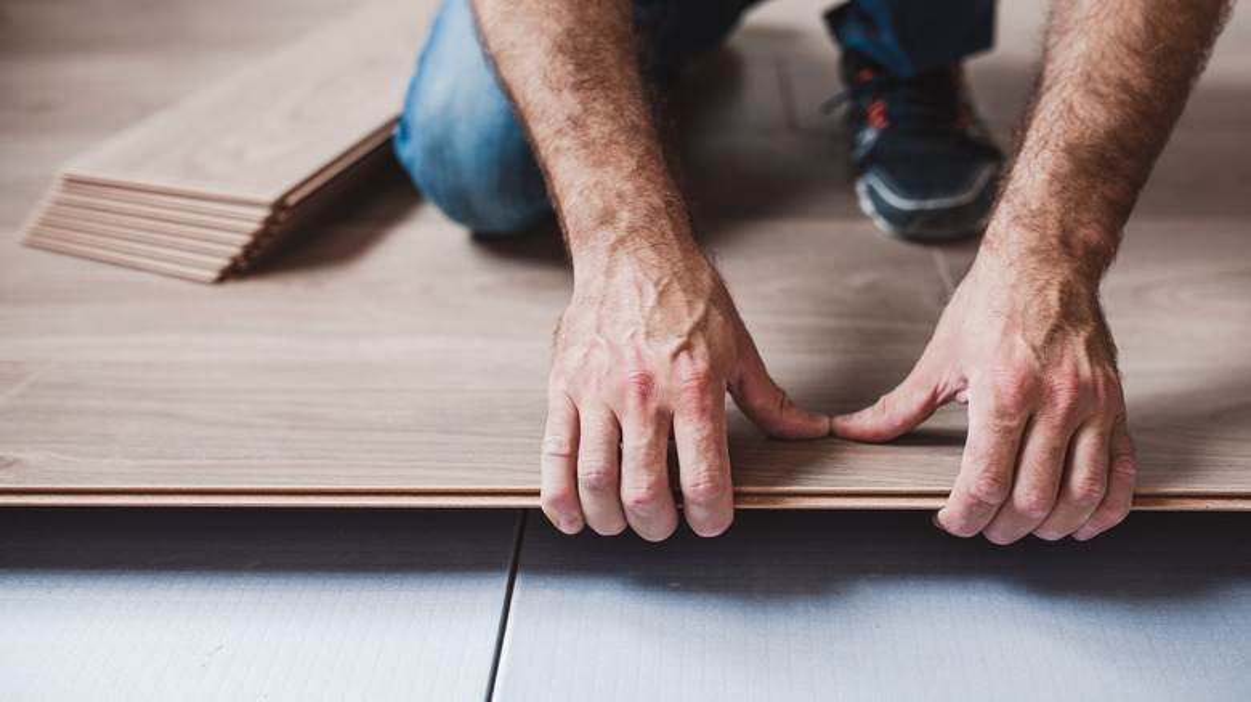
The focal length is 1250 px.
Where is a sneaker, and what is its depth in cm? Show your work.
Pixel: (919, 153)
Opposite edges: (857, 55), (967, 238)
Apparent span = √((967 - 857)² + (238 - 55)²) = 214 px
Actual span ≈ 18.5 cm
Distance = focal length · actual span / apparent span = 1250 · 18.5 / 214 = 108.1 cm
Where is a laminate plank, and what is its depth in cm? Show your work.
Pixel: (153, 213)
Opposite edges: (53, 201), (260, 226)
Apparent span = √((260 - 53)² + (226 - 201)²) = 209 px
Actual span ≈ 17.5 cm
Distance = focal length · actual span / apparent span = 1250 · 17.5 / 209 = 104.7 cm
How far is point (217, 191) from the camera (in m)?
1.018
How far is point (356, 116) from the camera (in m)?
1.149
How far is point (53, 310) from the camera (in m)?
0.983
